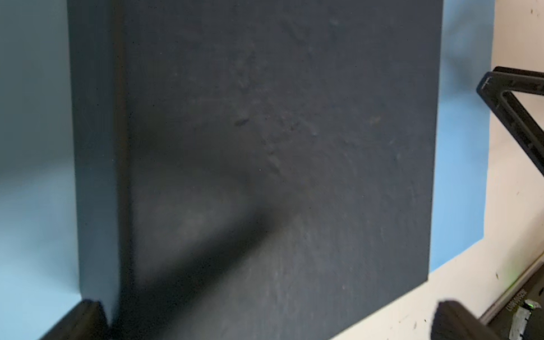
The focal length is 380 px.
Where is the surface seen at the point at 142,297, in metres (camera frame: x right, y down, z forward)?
(-0.031, 0.027, 0.094)

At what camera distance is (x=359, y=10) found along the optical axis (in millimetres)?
119

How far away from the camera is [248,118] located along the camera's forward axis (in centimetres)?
10.2

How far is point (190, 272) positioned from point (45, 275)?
0.09 meters

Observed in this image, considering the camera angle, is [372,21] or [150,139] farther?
[372,21]

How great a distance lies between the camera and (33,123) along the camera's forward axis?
137 mm

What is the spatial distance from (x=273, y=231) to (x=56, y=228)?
3.57 inches

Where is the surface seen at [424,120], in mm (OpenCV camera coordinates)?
(62, -19, 151)

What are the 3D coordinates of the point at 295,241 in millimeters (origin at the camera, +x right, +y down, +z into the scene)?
(7, 20, 121)

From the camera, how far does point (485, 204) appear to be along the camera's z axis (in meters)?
0.36

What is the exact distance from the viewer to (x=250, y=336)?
4.62 inches

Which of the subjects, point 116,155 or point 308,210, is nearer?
point 116,155

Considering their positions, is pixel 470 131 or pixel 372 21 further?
pixel 470 131

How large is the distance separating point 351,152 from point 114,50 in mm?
81

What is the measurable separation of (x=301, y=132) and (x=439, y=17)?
0.08 meters

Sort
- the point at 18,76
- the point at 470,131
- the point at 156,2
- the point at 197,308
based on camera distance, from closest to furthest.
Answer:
the point at 156,2 → the point at 197,308 → the point at 18,76 → the point at 470,131

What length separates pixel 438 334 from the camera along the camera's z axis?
9.8cm

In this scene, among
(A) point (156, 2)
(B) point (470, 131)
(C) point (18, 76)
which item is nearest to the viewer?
(A) point (156, 2)

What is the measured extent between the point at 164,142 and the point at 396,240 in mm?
105

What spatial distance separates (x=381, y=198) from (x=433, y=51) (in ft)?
0.20

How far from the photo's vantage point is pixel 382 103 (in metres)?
0.13

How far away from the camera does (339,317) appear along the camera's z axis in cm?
14.1

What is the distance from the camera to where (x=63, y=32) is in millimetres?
135
